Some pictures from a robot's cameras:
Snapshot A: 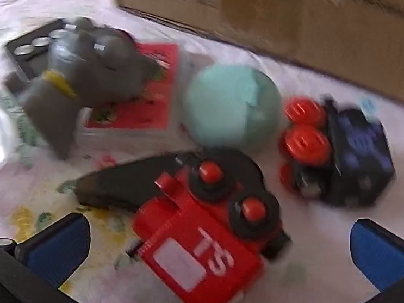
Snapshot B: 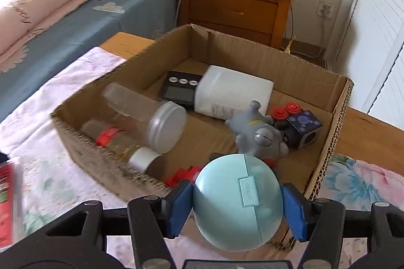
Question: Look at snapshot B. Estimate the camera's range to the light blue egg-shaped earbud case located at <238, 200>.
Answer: Around 130 mm.

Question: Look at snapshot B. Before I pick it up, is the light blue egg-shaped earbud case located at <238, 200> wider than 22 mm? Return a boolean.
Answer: True

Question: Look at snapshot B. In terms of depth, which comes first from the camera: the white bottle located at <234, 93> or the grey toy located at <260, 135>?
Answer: The grey toy.

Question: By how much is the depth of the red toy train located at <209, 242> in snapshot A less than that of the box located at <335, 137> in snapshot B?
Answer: 110 mm.

